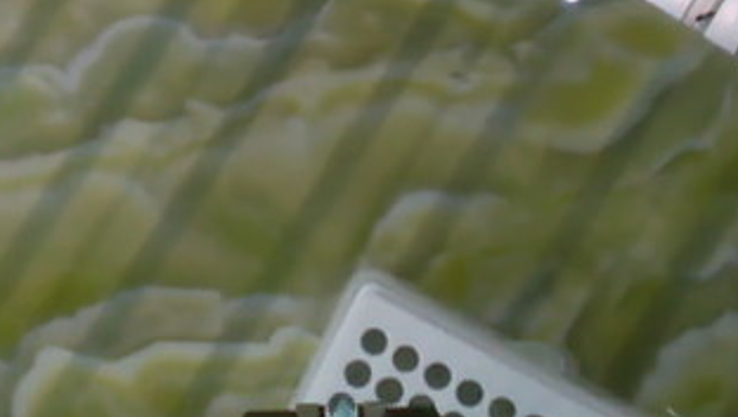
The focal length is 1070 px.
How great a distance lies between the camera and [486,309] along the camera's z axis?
373 mm

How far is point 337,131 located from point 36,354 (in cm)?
13.0

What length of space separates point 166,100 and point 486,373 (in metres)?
0.15

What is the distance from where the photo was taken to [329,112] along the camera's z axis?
374mm

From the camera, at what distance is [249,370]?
374mm

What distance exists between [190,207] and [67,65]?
0.220 ft

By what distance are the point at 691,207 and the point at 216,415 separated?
179mm

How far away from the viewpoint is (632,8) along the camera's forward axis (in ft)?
1.22

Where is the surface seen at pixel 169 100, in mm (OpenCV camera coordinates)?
(-71, -38, 375)

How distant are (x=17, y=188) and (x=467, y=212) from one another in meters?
0.16

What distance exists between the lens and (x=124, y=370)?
37.5cm

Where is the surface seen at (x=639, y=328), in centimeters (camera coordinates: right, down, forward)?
(9.3, 4.1, 37.2)

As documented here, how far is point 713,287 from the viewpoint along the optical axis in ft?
1.22

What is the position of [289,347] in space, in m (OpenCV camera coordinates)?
(-0.027, 0.048, 0.374)

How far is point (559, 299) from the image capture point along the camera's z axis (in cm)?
37.3

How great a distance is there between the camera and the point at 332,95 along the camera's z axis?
0.37 metres

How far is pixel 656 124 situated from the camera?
0.37m

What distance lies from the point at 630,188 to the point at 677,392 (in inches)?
2.78
